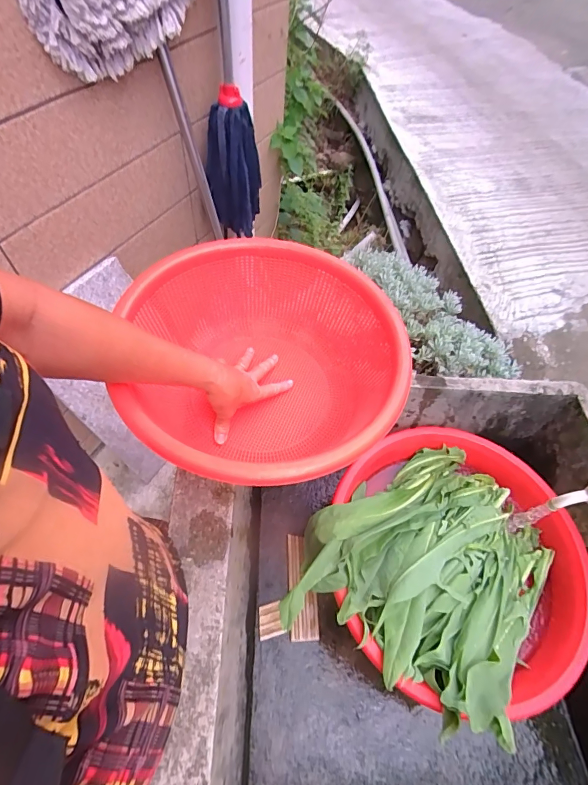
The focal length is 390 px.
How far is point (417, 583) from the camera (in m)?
0.55
